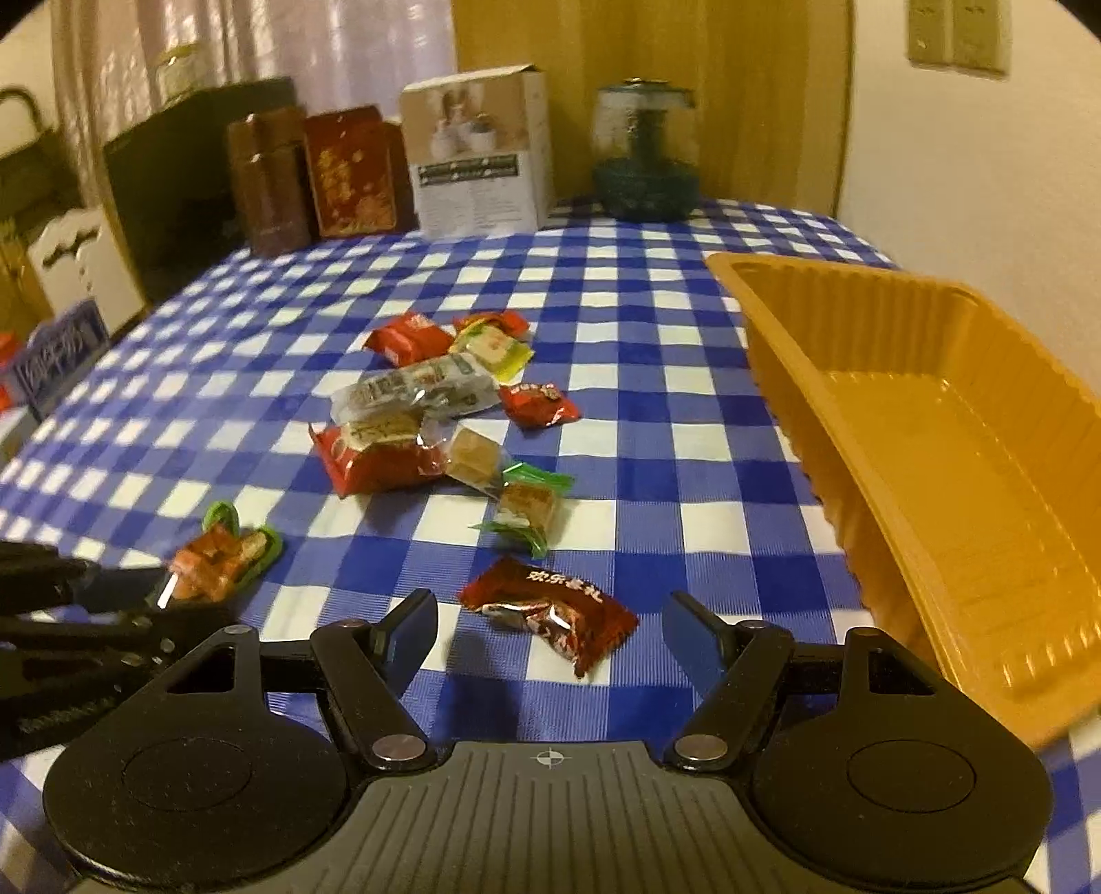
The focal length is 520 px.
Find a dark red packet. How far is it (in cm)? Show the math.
Location: (533, 405)
Edges: (505, 410), (569, 399)
Size in the image = sqrt((569 - 505)^2 + (410 - 399)^2) = 65 px
Physical size: about 3.3 cm
Depth = focal length * physical size / size in the image = 520 * 3.3 / 65 = 26.4 cm
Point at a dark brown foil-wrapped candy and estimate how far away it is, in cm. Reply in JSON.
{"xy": [563, 609], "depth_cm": 16.3}
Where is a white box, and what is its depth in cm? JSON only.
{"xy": [475, 131], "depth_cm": 43.2}
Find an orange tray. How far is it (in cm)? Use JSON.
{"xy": [946, 445], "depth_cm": 23.0}
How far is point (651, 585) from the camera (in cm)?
18.5
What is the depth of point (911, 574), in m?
0.103
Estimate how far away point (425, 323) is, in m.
0.309
